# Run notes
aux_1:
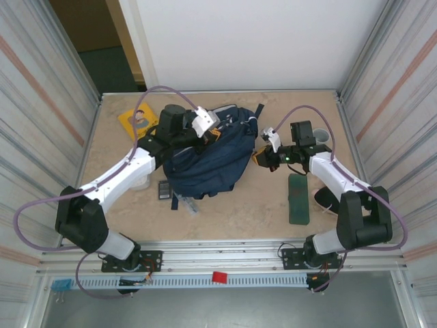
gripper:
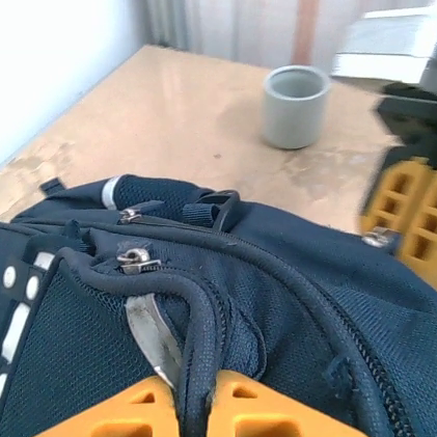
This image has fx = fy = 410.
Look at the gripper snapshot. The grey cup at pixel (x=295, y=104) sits 45.1 cm from the camera.
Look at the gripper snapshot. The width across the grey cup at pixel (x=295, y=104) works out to 7.2 cm.
